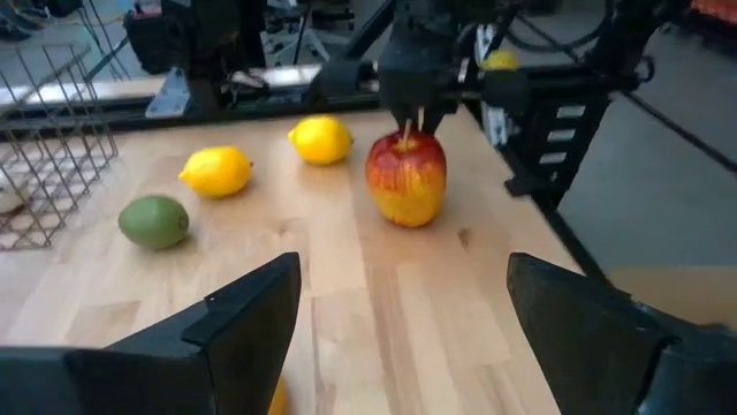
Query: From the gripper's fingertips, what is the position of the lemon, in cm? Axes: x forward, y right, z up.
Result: (30.4, -6.6, 9.8)
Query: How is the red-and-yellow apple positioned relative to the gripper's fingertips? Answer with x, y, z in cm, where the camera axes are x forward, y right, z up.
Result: (20.5, 1.9, 4.8)
